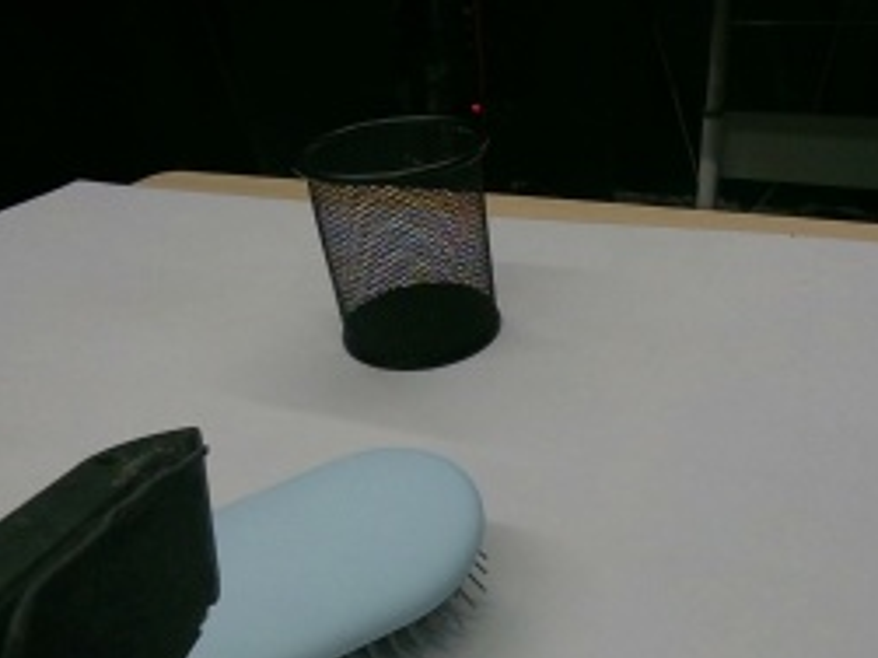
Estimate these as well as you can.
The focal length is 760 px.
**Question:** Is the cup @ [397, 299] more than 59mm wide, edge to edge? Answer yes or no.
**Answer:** yes

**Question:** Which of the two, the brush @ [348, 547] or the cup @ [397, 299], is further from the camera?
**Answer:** the cup

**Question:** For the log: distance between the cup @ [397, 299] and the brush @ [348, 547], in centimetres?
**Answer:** 16.4cm

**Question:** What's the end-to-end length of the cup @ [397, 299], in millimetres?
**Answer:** 125mm

